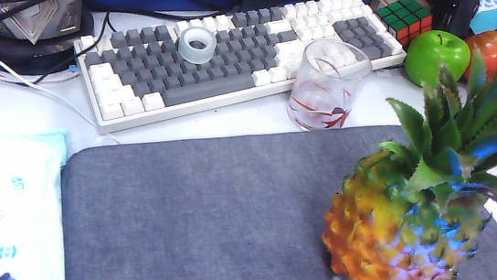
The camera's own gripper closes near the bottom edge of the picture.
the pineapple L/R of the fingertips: right
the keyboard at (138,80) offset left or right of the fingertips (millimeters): 82 to the left
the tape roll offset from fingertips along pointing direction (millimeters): 438
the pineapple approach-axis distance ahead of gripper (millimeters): 148
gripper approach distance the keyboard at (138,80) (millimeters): 382
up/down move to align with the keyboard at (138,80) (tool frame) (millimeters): 124 down
